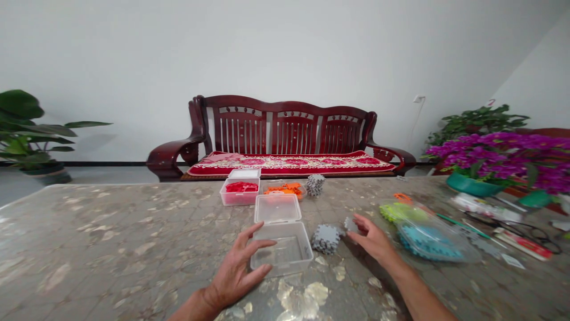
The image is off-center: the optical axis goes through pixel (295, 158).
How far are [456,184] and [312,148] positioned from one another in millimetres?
1049

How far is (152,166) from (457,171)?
5.326 feet

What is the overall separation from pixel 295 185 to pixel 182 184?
0.47m

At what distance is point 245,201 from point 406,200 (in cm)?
64.7

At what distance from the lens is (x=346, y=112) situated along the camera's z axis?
1.44 metres

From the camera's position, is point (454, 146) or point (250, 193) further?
point (454, 146)

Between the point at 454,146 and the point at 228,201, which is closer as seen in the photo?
the point at 228,201

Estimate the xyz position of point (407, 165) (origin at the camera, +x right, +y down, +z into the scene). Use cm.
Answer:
(90.1, 7.1, 113.3)

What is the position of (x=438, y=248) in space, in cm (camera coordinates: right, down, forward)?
(36.5, 30.6, 35.9)

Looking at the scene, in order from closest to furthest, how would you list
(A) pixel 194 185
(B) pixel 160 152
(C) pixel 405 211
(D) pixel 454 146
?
(C) pixel 405 211, (A) pixel 194 185, (D) pixel 454 146, (B) pixel 160 152

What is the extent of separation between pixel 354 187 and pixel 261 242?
514mm

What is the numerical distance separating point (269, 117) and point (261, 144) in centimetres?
33.3

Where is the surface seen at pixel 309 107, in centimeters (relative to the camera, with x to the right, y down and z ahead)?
(12.9, -63.9, 132.1)

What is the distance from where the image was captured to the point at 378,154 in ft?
4.61

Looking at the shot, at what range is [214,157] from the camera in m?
1.15

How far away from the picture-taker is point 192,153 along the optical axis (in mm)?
1043

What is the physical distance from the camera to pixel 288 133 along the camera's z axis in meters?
1.37

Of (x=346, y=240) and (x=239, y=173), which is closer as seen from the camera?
(x=346, y=240)

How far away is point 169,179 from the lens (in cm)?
84.8

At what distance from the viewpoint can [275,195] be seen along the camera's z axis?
426mm

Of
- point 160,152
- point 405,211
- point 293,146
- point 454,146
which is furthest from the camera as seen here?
point 293,146

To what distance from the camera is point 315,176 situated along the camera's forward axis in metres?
0.57

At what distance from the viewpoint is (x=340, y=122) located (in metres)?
1.46
